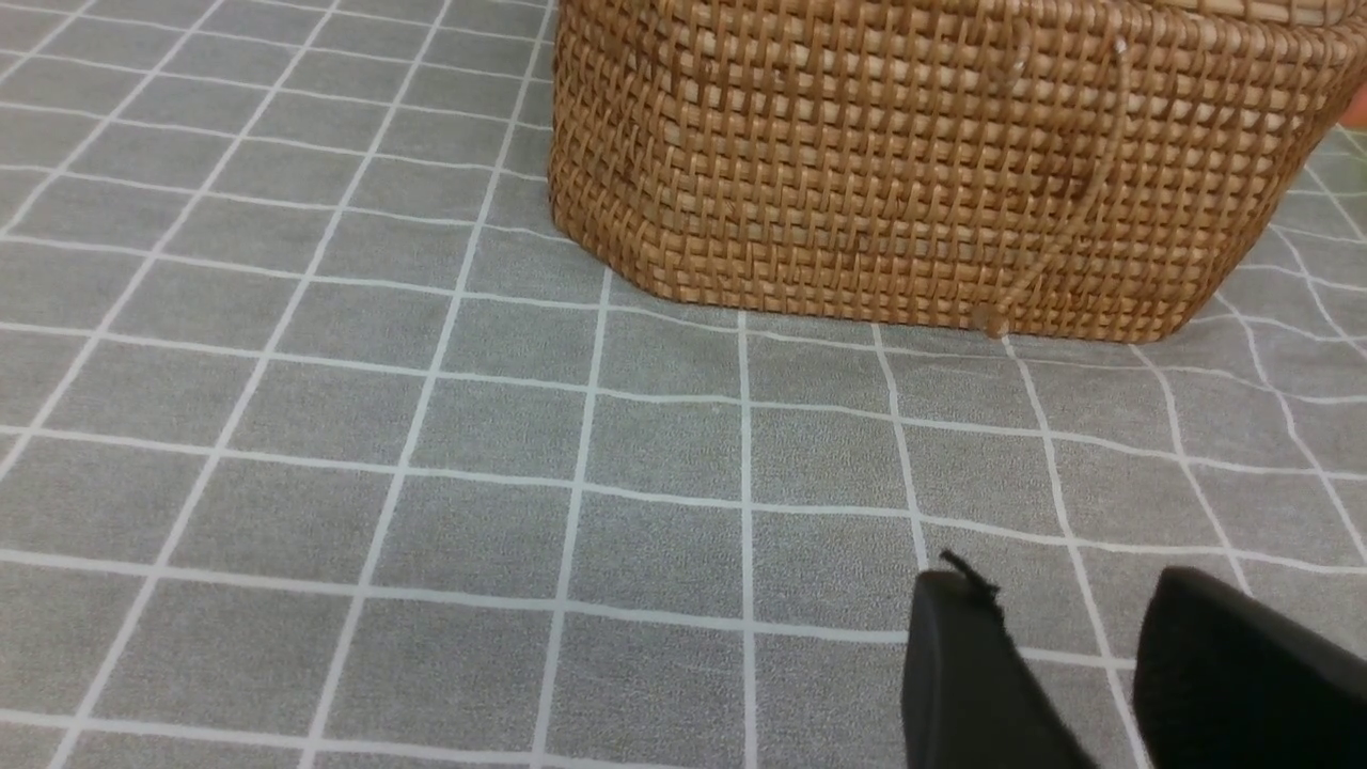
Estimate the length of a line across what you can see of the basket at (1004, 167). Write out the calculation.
Real size ≈ 24.7 cm
Opposite edges: (549, 171), (1297, 171)
Size in pixels = 1297 - 549 = 748 px
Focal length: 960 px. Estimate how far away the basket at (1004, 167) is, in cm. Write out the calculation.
Depth = focal length × real size / size in pixels = 960 × 24.7 / 748 = 31.7 cm
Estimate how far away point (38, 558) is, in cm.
22.8
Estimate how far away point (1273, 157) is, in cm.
30.3
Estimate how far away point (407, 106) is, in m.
0.402
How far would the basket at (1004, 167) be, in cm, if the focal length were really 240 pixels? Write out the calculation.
Depth = focal length × real size / size in pixels = 240 × 24.7 / 748 = 7.9 cm
